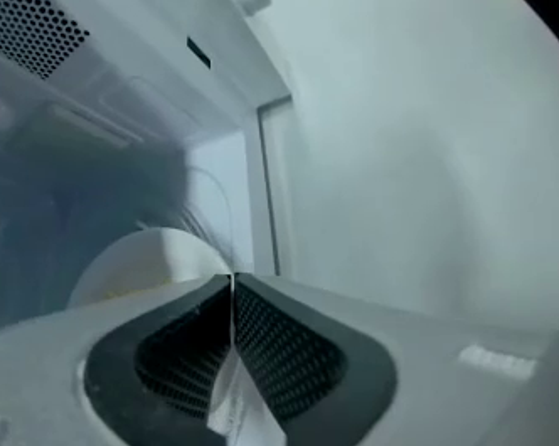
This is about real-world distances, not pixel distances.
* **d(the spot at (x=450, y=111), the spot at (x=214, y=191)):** 18.1 cm
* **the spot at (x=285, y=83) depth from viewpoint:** 18.3 cm
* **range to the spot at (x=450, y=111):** 16.3 cm
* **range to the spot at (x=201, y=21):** 11.1 cm
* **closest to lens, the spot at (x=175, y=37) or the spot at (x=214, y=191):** The spot at (x=175, y=37)
